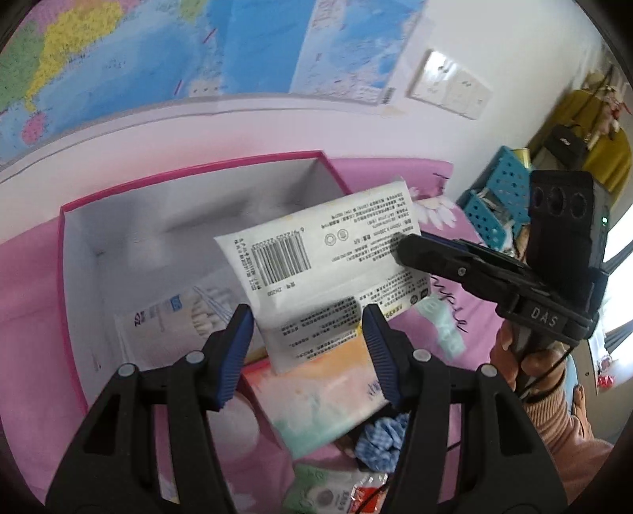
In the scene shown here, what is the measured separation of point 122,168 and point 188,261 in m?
0.13

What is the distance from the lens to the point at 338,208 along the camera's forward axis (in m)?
0.12

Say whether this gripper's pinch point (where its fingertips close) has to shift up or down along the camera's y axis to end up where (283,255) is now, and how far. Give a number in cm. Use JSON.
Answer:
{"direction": "up", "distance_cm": 3.2}

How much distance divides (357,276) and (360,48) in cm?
24.6

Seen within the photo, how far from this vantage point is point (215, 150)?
0.803 ft

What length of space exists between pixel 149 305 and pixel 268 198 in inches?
7.23

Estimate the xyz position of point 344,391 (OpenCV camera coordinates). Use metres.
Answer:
(0.031, 0.118, 0.176)

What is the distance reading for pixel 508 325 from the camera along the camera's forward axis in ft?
0.45

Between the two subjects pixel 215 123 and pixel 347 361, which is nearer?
pixel 347 361

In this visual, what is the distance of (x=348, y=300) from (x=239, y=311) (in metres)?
0.06

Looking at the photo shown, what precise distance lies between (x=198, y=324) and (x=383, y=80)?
1.120 ft

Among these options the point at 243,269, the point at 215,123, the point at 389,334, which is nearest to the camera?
the point at 389,334

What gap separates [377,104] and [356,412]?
35.5cm

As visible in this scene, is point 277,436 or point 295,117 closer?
point 277,436

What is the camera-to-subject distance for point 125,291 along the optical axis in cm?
20.6

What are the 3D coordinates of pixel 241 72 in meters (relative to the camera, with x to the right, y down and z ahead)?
(-0.061, -0.164, 0.177)

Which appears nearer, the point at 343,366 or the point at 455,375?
the point at 455,375

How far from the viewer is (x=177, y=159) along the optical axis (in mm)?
228

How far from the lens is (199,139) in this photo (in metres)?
0.22

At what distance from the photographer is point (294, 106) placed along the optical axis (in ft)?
0.79

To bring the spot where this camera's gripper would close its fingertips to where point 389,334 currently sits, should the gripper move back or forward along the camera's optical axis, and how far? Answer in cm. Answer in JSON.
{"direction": "back", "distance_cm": 4.5}

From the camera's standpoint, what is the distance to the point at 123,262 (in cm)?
21.8

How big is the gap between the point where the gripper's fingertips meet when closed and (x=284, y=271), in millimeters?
32

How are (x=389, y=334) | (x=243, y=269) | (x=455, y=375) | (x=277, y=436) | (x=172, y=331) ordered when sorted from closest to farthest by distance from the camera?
1. (x=455, y=375)
2. (x=389, y=334)
3. (x=243, y=269)
4. (x=277, y=436)
5. (x=172, y=331)

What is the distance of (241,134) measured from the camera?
24.3 centimetres

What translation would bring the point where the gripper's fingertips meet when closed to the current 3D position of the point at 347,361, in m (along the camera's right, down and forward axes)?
(0.036, 0.063, 0.062)

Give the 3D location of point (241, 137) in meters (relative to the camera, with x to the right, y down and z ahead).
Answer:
(-0.073, -0.124, 0.245)
